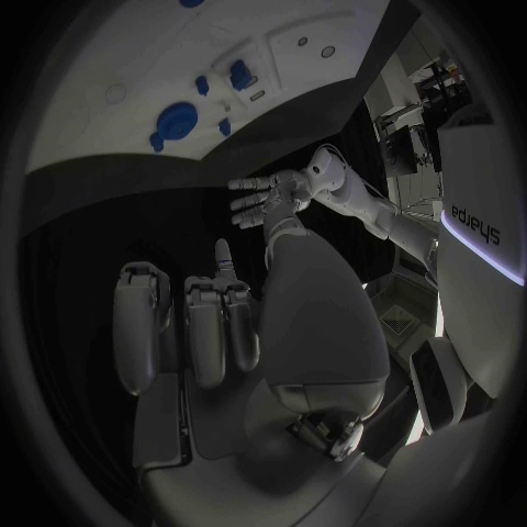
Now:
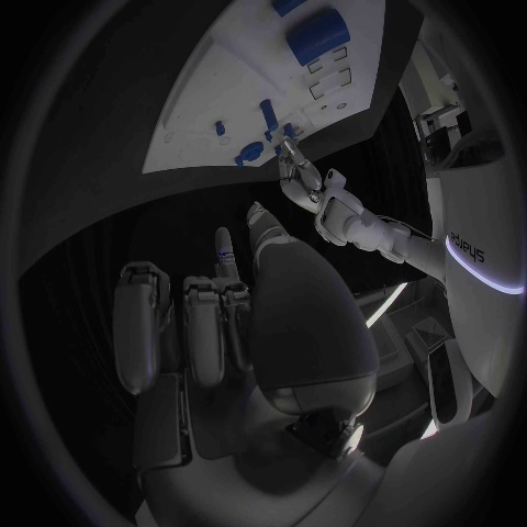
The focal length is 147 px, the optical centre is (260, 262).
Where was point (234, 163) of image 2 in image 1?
[155, 147]
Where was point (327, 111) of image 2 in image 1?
[307, 56]
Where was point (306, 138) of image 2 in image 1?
[267, 115]
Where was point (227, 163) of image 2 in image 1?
[142, 146]
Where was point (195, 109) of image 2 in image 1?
out of view
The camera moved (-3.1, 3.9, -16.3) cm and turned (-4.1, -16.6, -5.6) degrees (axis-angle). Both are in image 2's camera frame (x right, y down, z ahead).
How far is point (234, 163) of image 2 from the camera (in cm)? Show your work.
In image 1: (155, 147)
Lens distortion: too large to triangulate
Depth by eye ≈ 37.6 cm
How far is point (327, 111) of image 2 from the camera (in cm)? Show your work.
In image 1: (307, 56)
Lens distortion: too large to triangulate
Depth by eye ≈ 24.0 cm
